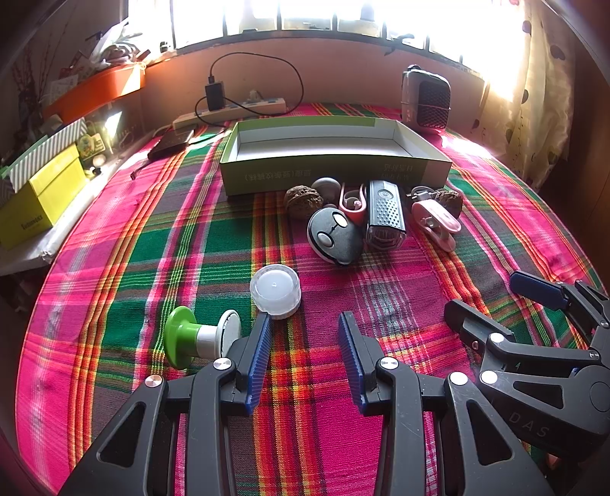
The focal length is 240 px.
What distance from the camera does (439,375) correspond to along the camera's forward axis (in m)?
0.10

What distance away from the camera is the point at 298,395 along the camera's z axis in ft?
0.33

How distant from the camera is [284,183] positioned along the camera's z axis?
21.0 cm

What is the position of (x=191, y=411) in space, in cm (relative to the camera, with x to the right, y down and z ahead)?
(-3.3, 4.5, 5.2)

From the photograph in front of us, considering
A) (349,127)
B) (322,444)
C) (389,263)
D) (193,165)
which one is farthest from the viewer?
(349,127)

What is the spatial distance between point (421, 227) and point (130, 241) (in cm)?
26.0

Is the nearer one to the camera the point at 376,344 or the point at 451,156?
the point at 376,344

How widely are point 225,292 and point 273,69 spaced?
586 mm

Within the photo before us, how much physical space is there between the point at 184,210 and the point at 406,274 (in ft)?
0.66

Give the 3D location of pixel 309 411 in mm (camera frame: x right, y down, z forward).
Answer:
(2, 72, 95)

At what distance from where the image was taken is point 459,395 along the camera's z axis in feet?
0.18

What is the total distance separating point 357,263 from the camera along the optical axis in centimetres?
15.6

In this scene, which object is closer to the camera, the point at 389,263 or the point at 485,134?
the point at 389,263

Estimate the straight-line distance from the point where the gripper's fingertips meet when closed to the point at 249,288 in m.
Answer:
0.04

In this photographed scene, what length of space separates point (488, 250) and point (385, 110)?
526mm

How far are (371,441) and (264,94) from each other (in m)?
0.67

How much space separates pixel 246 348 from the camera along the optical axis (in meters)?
0.09

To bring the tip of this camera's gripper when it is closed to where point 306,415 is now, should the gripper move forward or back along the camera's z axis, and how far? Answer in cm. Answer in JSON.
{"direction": "back", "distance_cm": 3.7}

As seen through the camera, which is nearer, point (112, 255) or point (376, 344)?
point (376, 344)

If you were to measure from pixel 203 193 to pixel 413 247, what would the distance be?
0.20m

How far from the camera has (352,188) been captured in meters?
0.20

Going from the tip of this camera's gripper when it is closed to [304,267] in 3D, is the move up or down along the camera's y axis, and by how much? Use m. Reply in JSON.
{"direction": "up", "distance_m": 0.029}

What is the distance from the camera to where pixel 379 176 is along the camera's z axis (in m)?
0.21

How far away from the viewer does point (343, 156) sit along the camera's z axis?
0.19 meters

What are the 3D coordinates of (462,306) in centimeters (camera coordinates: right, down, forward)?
(8.9, 2.7, 10.9)

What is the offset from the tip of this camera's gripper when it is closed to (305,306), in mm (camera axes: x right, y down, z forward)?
(1, -7, 4)

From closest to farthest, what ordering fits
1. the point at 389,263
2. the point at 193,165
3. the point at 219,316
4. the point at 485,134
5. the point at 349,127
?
the point at 219,316
the point at 389,263
the point at 193,165
the point at 349,127
the point at 485,134
